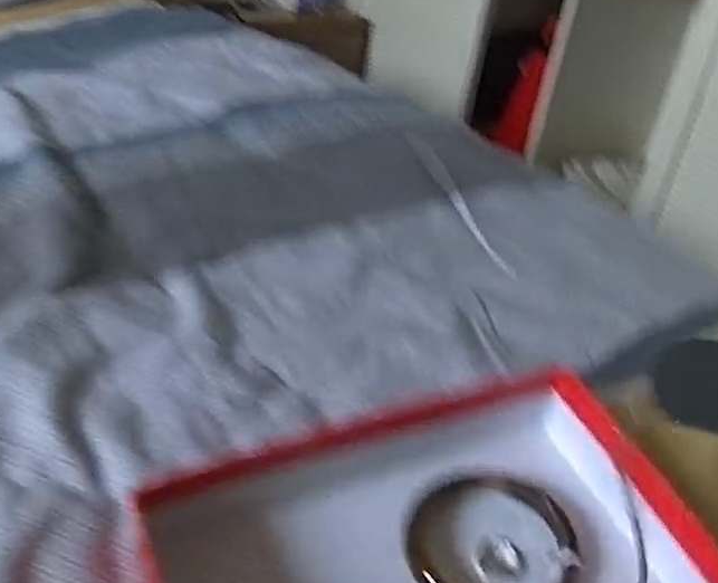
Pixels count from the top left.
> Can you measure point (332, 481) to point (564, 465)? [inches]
Roughly 4.5 inches in a straight line.
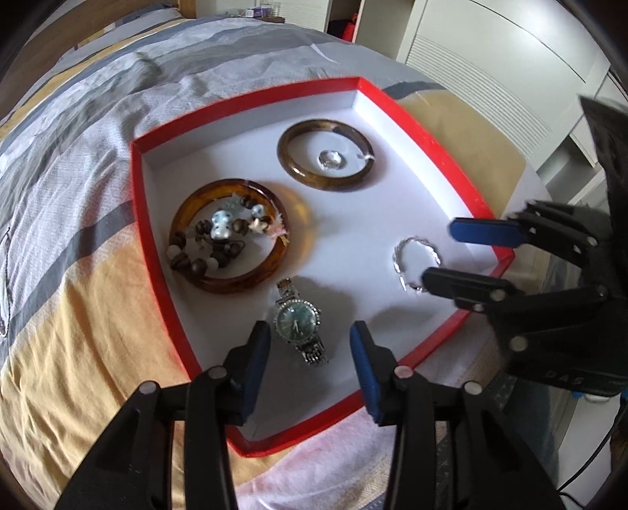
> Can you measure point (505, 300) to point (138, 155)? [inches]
Roughly 9.2 inches in a straight line.
